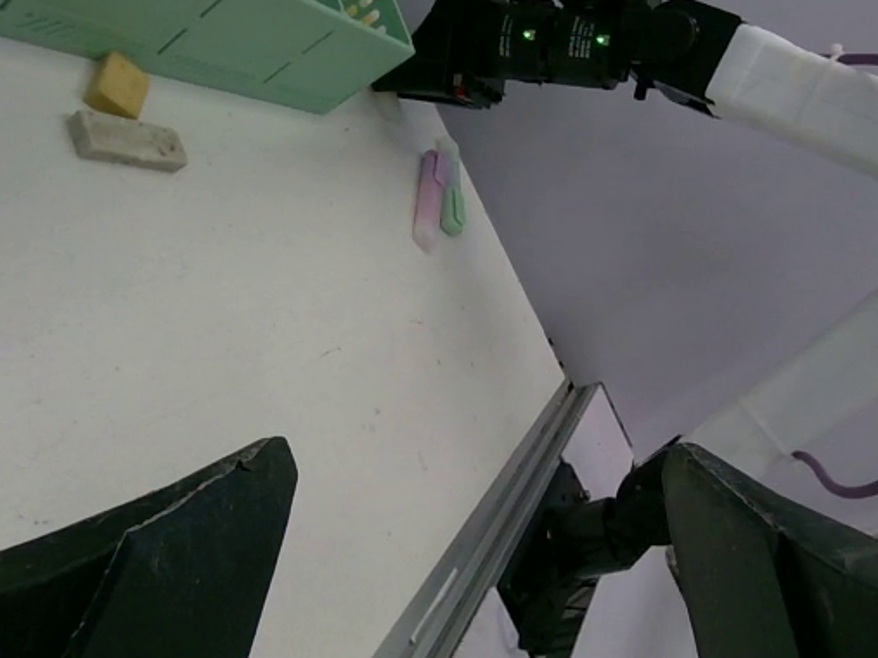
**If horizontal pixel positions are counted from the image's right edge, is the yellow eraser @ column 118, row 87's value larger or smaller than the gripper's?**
larger

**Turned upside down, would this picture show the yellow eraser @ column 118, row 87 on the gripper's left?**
no

